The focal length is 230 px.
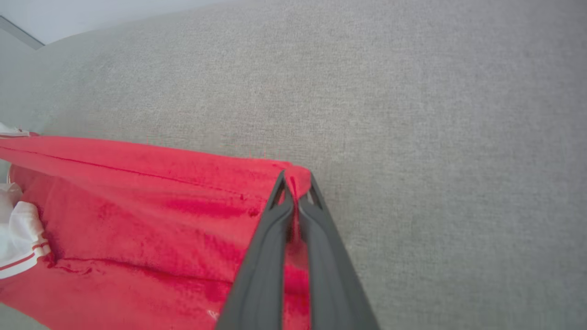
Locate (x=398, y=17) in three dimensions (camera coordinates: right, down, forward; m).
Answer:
(0.118, -0.161, 0.243)

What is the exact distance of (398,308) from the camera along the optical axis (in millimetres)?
149

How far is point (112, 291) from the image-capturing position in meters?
0.18

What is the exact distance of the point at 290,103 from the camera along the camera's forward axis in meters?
0.22

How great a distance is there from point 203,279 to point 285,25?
0.29 m

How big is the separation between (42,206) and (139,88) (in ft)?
0.58

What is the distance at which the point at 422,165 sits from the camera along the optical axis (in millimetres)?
175

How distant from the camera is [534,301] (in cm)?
13.4

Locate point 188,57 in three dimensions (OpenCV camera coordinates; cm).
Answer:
(-13.5, -13.7, 29.0)

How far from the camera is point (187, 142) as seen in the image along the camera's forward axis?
0.762 ft

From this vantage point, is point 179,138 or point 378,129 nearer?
point 378,129

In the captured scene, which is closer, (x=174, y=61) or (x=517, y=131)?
(x=517, y=131)

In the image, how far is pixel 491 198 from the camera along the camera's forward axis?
6.20 inches

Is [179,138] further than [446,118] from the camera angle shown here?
Yes

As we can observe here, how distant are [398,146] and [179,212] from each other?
19.3 cm

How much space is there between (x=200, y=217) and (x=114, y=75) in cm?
27.9

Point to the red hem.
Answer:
(296, 177)

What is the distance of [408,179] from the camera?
17.3 centimetres

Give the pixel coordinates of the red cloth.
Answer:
(137, 206)
